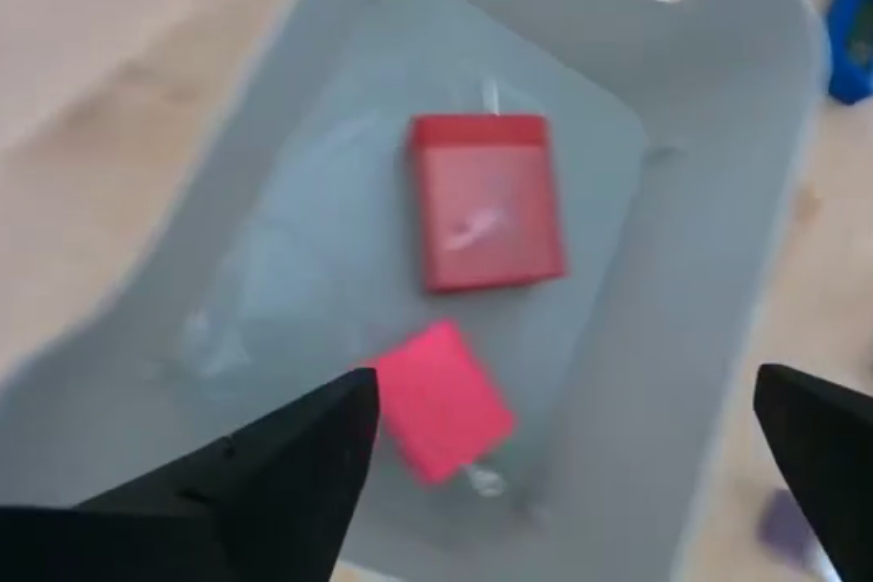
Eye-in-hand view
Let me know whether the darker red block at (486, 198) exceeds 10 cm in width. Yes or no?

No.

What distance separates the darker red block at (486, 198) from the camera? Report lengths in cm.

Roughly 17.2 cm.

